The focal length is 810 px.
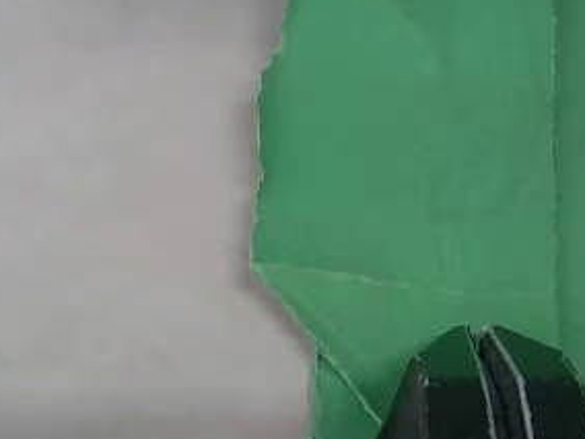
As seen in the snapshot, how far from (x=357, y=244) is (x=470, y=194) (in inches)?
0.67

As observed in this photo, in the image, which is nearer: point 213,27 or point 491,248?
point 491,248

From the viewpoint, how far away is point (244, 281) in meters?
0.113

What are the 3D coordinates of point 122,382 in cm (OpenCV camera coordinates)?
(-2.2, 2.2, 10.9)

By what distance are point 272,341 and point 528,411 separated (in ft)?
0.148

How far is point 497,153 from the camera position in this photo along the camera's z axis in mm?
112

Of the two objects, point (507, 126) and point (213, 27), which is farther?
point (213, 27)

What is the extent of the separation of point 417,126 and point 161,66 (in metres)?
0.043

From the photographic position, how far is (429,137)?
0.115m

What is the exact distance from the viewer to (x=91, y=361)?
112mm

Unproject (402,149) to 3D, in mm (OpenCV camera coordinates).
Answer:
(16, -10, 115)

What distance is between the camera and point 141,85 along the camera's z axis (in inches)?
5.23

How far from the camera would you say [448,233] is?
4.22 inches

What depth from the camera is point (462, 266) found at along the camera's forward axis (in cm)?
10.4

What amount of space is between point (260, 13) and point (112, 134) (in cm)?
3.1

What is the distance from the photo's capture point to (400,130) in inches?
4.57

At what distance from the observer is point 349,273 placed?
10.6 centimetres

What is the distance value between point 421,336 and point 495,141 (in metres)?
0.031

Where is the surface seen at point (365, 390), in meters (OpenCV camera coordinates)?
(0.009, 0.021, 0.099)

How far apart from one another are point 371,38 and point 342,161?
0.022 metres

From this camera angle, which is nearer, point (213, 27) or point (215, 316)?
point (215, 316)
